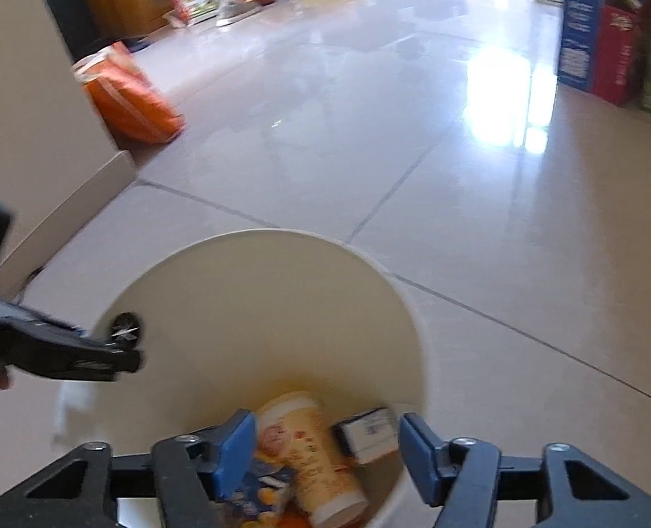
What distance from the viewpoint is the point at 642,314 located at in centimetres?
48.8

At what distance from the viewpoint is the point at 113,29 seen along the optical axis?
2168mm

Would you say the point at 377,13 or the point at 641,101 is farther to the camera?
the point at 377,13

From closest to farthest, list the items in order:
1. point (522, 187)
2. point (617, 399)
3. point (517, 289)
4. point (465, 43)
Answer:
1. point (617, 399)
2. point (517, 289)
3. point (522, 187)
4. point (465, 43)

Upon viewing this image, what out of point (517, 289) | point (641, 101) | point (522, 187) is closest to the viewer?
point (517, 289)

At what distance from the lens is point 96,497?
0.203 ft

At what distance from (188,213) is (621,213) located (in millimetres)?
776

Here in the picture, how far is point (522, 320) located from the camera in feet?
1.697

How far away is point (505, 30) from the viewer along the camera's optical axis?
1.261 metres

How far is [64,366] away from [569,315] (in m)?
0.566

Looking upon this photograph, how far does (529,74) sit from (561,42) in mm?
138

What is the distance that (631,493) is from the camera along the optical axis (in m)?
0.057

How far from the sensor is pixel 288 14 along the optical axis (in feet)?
5.468

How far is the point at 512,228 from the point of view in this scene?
0.626m

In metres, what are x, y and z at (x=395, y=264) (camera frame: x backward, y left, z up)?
(-0.611, -0.099, 0.000)

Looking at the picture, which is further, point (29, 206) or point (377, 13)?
point (377, 13)

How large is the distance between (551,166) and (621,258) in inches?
9.50

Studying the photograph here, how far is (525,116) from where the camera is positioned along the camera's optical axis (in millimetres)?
841

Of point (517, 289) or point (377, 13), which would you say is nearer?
point (517, 289)

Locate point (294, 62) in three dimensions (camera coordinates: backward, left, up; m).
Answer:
(-1.202, 0.096, 0.615)

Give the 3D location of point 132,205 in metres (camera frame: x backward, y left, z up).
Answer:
(-0.819, 0.395, 0.130)

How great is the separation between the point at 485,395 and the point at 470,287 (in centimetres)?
15.9

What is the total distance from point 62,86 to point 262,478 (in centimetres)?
79.4
